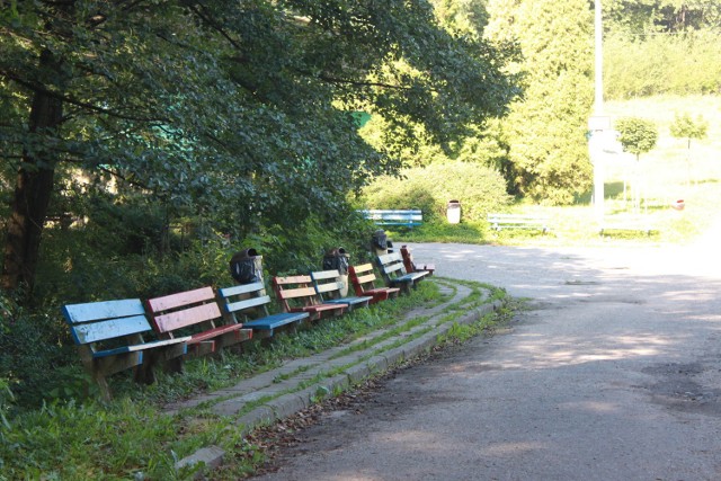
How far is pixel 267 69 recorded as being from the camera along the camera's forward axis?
13.4 metres

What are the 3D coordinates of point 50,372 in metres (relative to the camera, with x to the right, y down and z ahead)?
(-2.66, 1.13, 7.89)

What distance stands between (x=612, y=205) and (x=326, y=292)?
90.5 feet

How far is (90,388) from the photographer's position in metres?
7.21

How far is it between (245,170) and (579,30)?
3317 cm

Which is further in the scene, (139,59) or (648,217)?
(648,217)

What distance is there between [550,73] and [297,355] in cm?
3216

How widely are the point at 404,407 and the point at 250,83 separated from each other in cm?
743

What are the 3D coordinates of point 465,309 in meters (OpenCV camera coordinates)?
(1.64, 1.07, 14.33)

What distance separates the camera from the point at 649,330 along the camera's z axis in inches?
484

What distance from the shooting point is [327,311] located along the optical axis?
11922 mm

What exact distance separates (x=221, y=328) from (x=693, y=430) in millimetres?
4674

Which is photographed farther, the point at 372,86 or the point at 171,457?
the point at 372,86

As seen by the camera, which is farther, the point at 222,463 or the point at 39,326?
the point at 39,326

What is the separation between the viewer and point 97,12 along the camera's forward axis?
34.4 ft

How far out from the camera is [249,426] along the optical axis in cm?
689

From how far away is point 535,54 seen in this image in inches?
1569

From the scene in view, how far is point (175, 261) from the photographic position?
42.3 feet

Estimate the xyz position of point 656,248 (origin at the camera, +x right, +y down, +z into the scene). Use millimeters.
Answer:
(8805, 235, 27453)

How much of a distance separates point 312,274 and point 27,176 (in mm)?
3925

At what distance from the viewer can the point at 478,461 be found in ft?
19.6

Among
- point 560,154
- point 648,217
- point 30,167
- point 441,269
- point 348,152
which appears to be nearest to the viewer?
point 30,167

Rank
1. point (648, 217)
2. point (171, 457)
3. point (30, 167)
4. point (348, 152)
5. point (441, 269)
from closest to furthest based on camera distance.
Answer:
1. point (171, 457)
2. point (30, 167)
3. point (348, 152)
4. point (441, 269)
5. point (648, 217)
